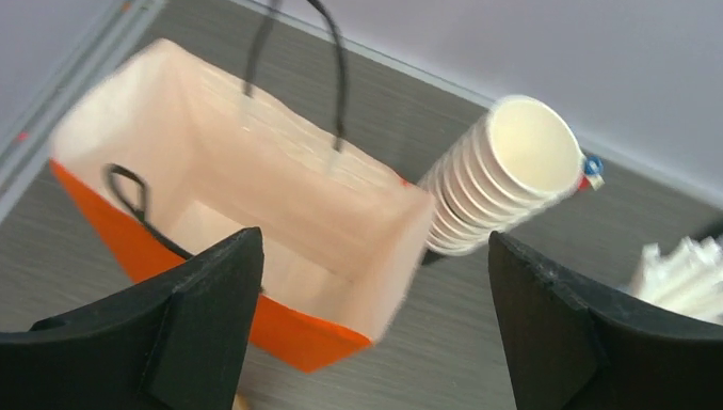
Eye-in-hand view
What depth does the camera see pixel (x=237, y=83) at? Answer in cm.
32.1cm
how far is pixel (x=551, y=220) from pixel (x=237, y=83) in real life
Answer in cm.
50.8cm
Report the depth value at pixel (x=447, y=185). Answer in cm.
39.9cm
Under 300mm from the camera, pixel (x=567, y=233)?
nope
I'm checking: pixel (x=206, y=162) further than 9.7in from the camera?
yep
